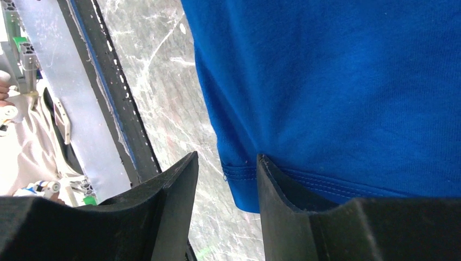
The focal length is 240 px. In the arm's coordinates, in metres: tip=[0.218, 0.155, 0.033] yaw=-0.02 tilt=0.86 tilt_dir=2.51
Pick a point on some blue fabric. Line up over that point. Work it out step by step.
Blue fabric: at (330, 74)
Where the gripper would land: (231, 156)
Offset right in the image ≈ 0.054 m
Offset up in the image ≈ 0.058 m
Image right, in the arm's axes = (cos(yaw), sin(yaw)) = (cos(-0.02), sin(-0.02)) = (1.000, -0.020)
Image up, in the arm's axes = (-sin(yaw), cos(yaw)) = (0.020, 1.000)
Move = offset right × image right + offset up × image up = 0.054 × (1.000, -0.020) + 0.058 × (0.020, 1.000) = (0.055, 0.057) m
Goal = tip + move = (0.218, 0.155) + (0.055, 0.057) = (0.273, 0.212) m
Distance to move = √(0.055² + 0.057²) = 0.079 m
Lined up to begin with (within 0.02 m)? 0.079 ≥ 0.02, so no
